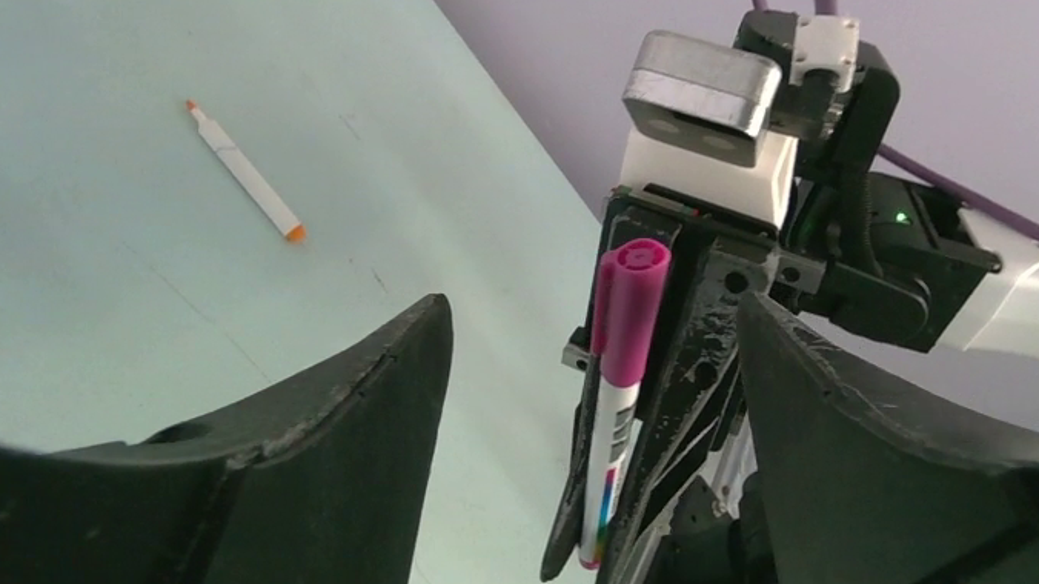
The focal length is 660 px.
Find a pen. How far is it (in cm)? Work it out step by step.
Pixel: (214, 134)
Opposite edges: (186, 102), (300, 239)
Apparent size = sqrt((300 - 186)^2 + (239 - 102)^2) = 178 px
Physical size ≈ 11.5 cm
Depth = focal length * physical size / apparent size = 660 * 11.5 / 178 = 42.6 cm
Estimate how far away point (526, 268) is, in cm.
60.2
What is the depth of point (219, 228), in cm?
39.5
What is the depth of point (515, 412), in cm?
49.6
